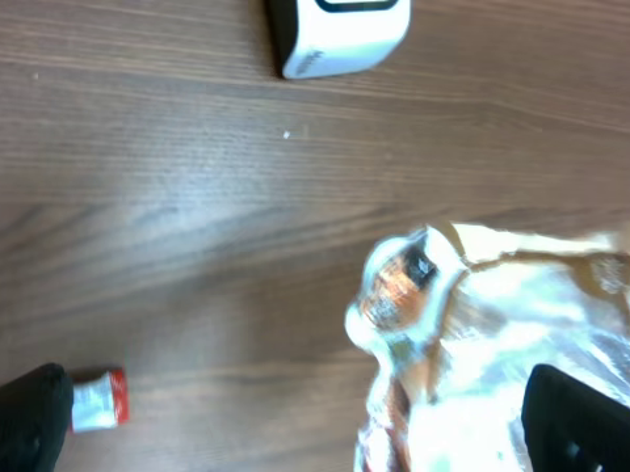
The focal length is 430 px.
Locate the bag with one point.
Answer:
(500, 342)

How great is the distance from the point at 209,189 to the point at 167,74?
86 millimetres

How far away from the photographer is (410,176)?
0.38 meters

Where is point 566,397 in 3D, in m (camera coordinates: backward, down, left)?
(-0.084, 0.031, -0.048)

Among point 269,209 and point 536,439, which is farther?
point 269,209

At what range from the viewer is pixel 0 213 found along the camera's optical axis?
0.827 ft

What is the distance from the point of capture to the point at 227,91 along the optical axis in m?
0.31

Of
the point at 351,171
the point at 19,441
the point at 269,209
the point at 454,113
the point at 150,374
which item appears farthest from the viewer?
the point at 454,113

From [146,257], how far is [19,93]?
0.13 metres

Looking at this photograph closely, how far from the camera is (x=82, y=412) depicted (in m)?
0.26

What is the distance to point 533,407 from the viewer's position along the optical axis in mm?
94

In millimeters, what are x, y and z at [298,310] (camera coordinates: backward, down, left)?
(-335, 58, 13)

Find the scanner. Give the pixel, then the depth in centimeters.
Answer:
(344, 32), 28.9 centimeters

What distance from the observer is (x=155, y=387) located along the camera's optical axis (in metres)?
0.29

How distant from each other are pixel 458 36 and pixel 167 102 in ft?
0.91

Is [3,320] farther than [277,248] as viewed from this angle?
No

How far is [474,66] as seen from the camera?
412 millimetres

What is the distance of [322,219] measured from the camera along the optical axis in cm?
34.4

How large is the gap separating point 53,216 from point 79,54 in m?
0.11
